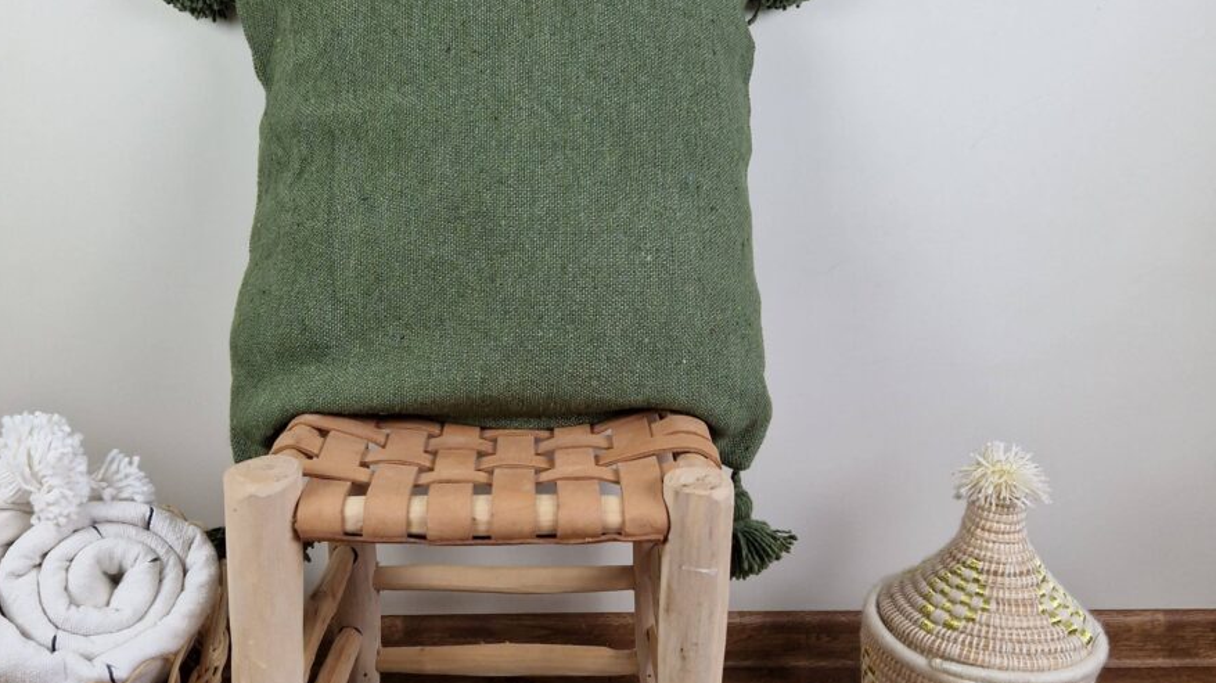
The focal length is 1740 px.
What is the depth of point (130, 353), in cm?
164.3
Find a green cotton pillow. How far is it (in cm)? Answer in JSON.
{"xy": [502, 161], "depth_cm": 134.9}
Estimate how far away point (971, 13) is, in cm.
154.3
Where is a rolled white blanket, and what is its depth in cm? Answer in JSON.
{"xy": [56, 567], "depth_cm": 133.7}
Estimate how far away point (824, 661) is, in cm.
172.5
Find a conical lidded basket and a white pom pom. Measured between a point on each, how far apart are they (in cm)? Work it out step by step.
Conical lidded basket: at (985, 654), depth ≈ 143.8 cm
White pom pom: at (40, 467), depth ≈ 133.9 cm
Gap across the image ≈ 77.1 cm
Depth gap = 143.8 - 133.9 = 9.9 cm
Straight-line distance = √(gap across the image² + depth gap²) = √(77.1² + 9.9²) = 77.7 cm
